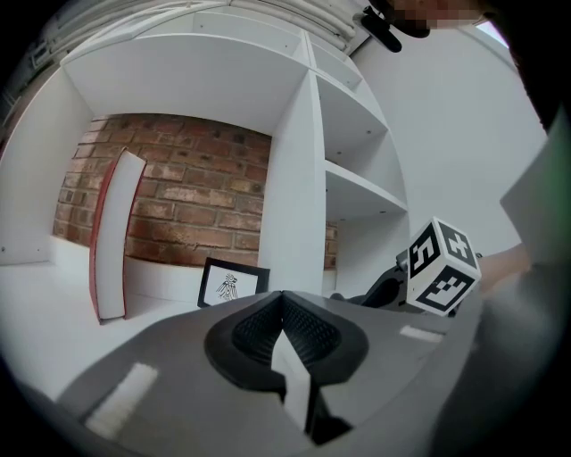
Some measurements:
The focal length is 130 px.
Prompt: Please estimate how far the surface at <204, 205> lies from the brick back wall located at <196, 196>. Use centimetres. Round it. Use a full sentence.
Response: distance from the surface at <204, 205> to the brick back wall located at <196, 196> is roughly 4 cm

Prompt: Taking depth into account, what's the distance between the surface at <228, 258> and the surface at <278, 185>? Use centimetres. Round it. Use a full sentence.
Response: As the crow flies, the surface at <228, 258> to the surface at <278, 185> is 26 cm.

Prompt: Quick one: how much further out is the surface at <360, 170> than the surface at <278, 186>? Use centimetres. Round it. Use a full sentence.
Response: Seen from the camera, the surface at <360, 170> lies further off than the surface at <278, 186> by about 13 cm.

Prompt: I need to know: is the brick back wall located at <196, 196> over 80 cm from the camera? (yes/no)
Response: No

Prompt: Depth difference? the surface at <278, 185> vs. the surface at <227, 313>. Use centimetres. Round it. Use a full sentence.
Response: Behind the surface at <227, 313>, at a greater camera distance, sits the surface at <278, 185>, by 18 cm.

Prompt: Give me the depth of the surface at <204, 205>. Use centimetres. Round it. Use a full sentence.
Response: Looking through the camera, the surface at <204, 205> is about 36 cm away.

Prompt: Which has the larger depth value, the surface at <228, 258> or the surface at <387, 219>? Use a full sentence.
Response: Of the surface at <228, 258> and the surface at <387, 219>, the one sitting further away is the surface at <228, 258>.

